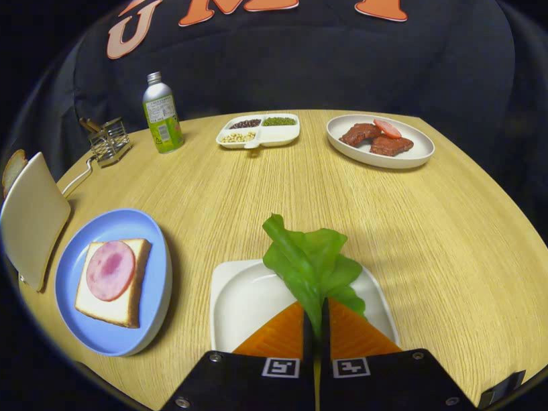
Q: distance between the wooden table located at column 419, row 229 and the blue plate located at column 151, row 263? 29 centimetres
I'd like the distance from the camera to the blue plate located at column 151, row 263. 20 centimetres
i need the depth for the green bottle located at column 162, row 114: 36 centimetres
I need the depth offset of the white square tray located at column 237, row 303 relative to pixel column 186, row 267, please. -4 centimetres
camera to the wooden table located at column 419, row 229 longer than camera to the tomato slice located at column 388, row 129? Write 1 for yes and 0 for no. 0
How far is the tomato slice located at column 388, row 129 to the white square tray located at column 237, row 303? 41 centimetres
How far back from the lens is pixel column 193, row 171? 34 centimetres
